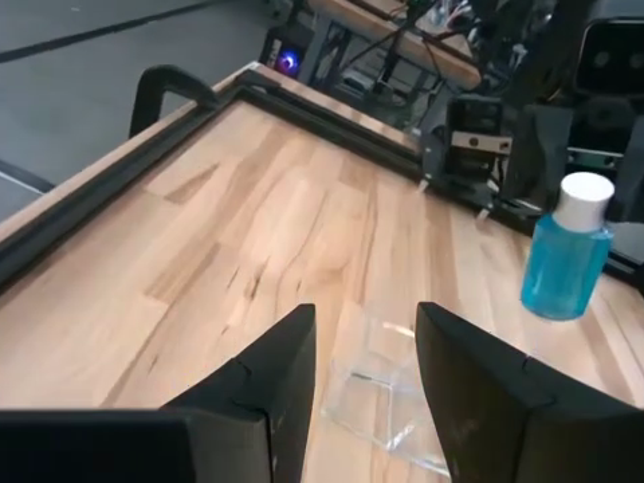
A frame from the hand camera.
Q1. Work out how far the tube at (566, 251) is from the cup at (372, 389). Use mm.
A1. Roughly 194 mm in a straight line.

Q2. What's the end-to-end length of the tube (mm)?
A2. Best guess, 79 mm.

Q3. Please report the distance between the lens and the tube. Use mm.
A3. The depth is 215 mm.

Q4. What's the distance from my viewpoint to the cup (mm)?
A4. It's roughly 349 mm from the lens.

